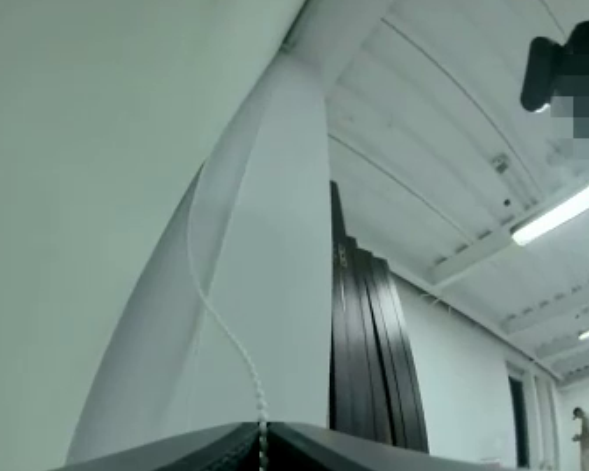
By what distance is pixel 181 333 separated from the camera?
221 millimetres

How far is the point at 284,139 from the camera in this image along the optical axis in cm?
54.5

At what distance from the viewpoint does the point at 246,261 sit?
311 mm

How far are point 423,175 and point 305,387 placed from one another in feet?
5.737

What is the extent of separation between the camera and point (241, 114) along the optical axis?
1.714 feet

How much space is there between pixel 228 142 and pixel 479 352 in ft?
10.648

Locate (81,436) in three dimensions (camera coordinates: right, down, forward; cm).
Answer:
(-16.2, 15.0, 12.5)

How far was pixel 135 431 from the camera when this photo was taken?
149 mm

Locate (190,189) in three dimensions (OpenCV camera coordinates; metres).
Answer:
(-0.134, -0.063, 0.332)

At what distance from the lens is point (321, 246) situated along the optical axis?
0.405m

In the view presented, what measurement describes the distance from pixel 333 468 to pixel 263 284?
254 millimetres

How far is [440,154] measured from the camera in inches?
61.96

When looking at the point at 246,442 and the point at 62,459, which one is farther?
the point at 62,459

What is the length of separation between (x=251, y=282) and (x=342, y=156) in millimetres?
1504

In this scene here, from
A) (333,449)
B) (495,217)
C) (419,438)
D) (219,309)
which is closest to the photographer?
(333,449)

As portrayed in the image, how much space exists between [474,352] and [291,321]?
304.5 centimetres

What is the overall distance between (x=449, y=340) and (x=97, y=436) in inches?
110.32

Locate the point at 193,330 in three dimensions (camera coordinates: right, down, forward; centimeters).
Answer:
(-9.6, 8.9, 22.9)

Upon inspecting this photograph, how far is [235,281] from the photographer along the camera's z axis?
28.7 centimetres

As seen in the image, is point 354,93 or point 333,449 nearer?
point 333,449

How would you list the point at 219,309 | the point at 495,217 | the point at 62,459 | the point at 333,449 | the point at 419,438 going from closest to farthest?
the point at 333,449, the point at 62,459, the point at 219,309, the point at 419,438, the point at 495,217

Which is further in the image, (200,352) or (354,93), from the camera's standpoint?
(354,93)

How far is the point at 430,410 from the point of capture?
1658mm
